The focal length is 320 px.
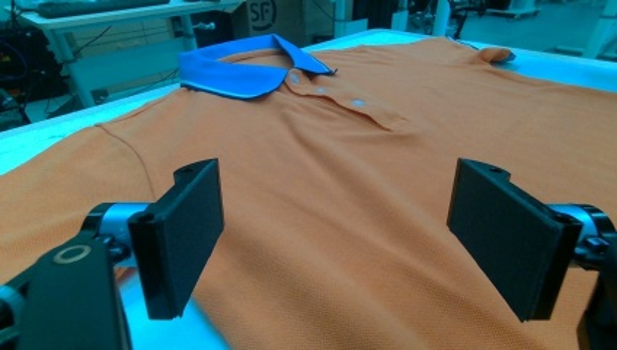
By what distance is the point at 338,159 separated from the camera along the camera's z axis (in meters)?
0.237

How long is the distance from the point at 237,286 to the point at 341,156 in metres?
0.126

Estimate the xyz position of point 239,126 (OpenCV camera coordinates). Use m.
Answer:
(-0.063, -0.044, 0.287)

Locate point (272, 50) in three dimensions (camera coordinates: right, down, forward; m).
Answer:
(-0.049, -0.170, 0.430)

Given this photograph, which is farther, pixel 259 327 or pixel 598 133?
pixel 598 133

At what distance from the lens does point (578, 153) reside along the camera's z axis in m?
0.238

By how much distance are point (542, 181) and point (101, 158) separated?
1.072 ft

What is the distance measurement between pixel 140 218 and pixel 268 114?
0.239 meters

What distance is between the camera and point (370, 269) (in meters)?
0.158

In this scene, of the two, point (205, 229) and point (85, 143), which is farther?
point (85, 143)

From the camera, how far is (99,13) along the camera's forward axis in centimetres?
120.1

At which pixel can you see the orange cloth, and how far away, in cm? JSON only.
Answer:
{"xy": [349, 168], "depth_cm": 22.8}

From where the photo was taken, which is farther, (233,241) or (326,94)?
(326,94)

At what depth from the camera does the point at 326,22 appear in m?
2.258

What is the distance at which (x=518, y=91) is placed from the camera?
0.341 meters

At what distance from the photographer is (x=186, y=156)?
0.248 meters

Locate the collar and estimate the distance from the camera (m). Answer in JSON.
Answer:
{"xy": [240, 69], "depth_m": 0.347}

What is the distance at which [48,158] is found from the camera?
25.2 centimetres

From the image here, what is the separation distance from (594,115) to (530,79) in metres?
0.089
